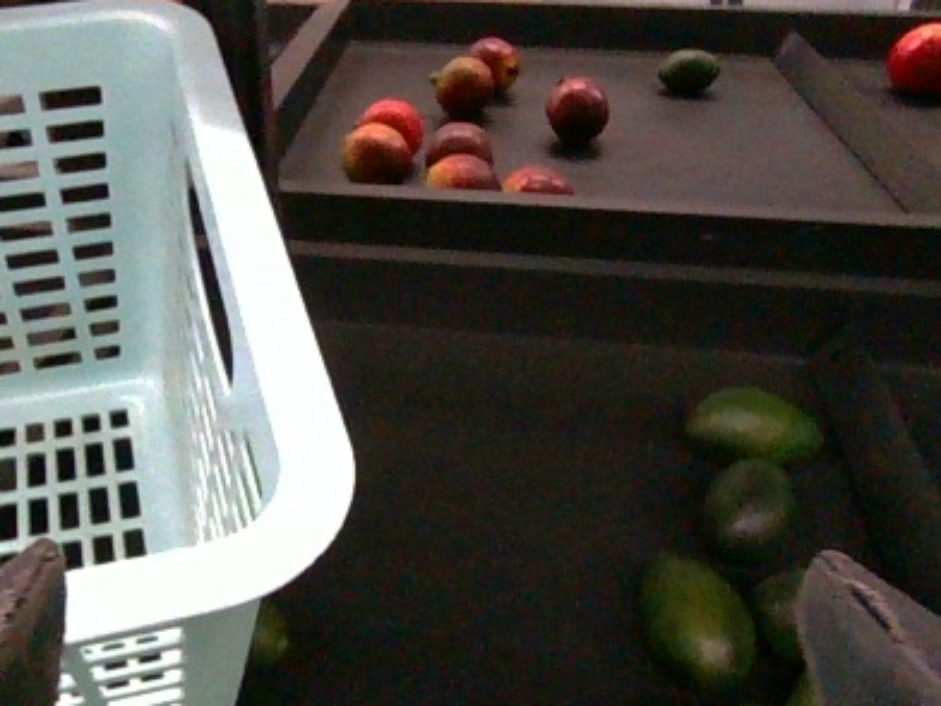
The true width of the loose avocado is 3.3 in.
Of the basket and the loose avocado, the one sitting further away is the loose avocado.
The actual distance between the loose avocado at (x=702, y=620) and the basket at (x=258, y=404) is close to 15.4 in.
